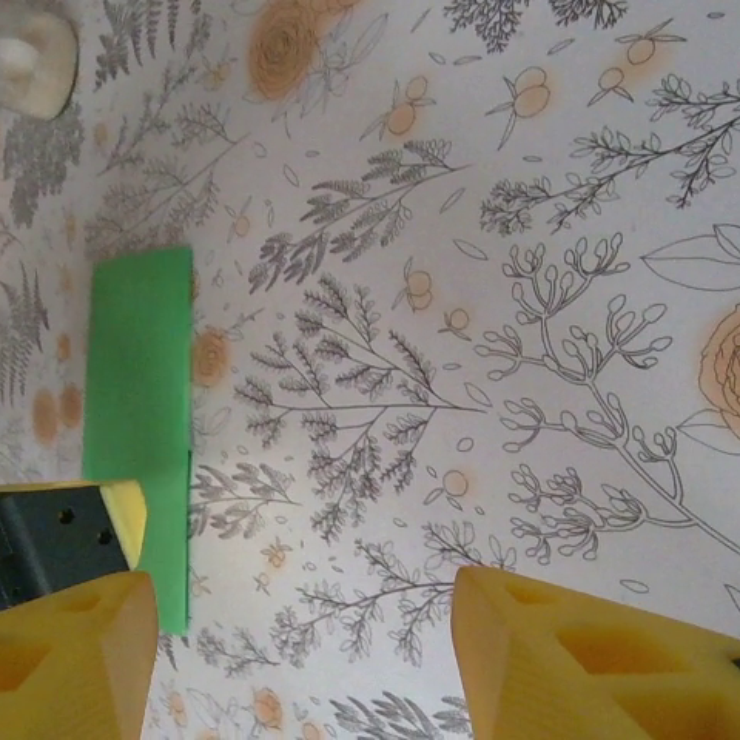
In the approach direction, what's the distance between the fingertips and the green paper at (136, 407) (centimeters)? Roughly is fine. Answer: 23 centimeters
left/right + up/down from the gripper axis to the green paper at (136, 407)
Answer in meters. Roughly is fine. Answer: Left by 0.09 meters; down by 0.09 meters
